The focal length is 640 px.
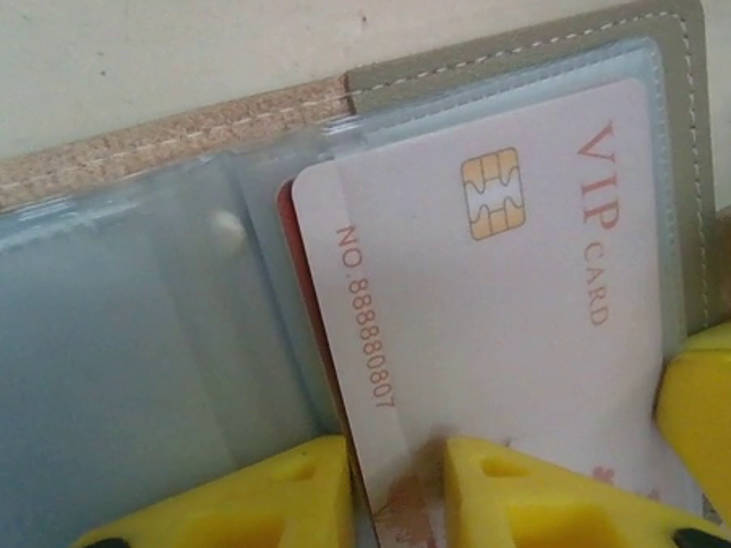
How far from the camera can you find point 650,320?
0.108 meters

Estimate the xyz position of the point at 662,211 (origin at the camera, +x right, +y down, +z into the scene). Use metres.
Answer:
(0.050, -0.011, 0.106)

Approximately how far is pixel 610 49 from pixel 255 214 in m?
0.061

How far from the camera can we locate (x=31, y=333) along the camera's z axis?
0.261ft

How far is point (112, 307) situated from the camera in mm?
82

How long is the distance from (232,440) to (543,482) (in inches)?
1.67

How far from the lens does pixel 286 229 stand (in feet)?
0.281

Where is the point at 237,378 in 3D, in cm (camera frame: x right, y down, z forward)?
(-1.8, 1.4, 9.0)

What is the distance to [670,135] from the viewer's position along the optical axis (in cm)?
10.4

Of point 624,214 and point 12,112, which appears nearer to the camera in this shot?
point 12,112

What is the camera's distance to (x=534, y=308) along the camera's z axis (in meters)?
0.099

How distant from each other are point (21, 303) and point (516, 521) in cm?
6.3

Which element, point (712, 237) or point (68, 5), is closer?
point (68, 5)

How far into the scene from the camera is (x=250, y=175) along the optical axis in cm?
8.3

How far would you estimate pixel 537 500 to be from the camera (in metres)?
0.072

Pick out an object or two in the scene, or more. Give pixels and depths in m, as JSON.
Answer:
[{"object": "white card", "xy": [519, 265], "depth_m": 0.097}]

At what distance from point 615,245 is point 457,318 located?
0.098 feet
